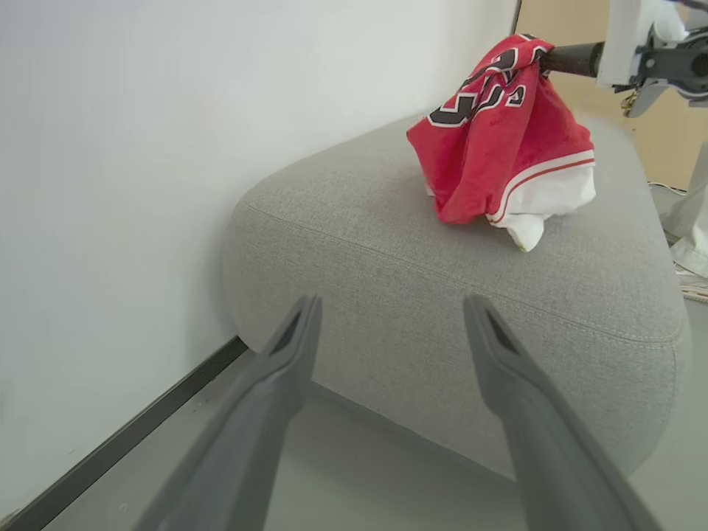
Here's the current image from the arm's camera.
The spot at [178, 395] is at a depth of 596 mm.
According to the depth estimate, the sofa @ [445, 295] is 347 mm from the camera.
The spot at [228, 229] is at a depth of 495 mm.
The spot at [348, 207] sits 417 mm from the camera.
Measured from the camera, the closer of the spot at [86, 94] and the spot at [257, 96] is the spot at [86, 94].
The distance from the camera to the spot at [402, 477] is 510 mm.
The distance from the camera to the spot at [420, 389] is 394 mm.
